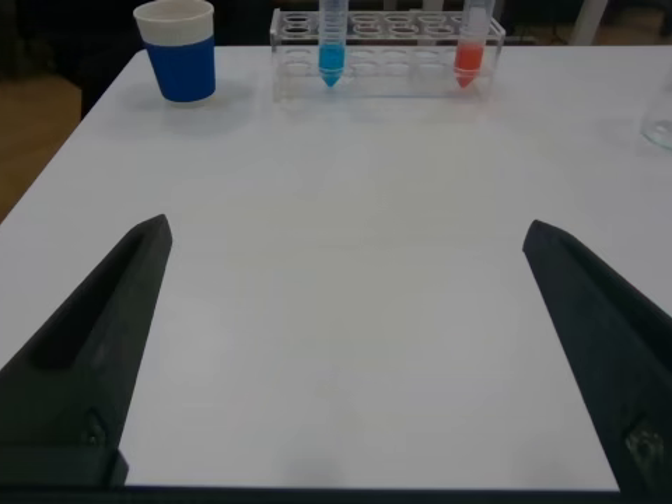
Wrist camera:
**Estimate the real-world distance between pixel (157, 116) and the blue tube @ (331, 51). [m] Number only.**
0.19

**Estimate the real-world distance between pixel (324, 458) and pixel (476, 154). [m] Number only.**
0.31

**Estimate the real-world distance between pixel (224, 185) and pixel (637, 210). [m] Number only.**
0.33

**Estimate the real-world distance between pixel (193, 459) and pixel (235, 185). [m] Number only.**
0.23

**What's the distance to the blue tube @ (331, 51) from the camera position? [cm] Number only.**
47

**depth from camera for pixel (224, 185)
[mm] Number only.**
377

